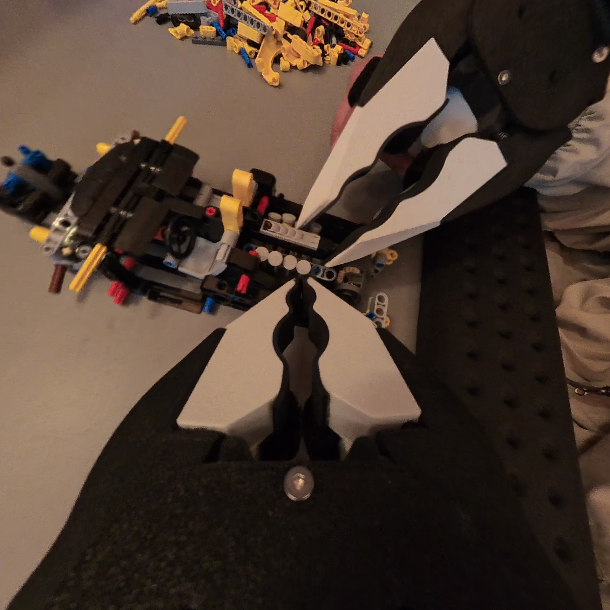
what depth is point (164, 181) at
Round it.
0.13 meters.
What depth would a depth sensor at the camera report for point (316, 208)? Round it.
0.13 meters.
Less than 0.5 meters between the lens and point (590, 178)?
Yes.
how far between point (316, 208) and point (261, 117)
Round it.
0.16 meters.
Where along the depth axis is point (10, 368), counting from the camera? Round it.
0.13 meters.
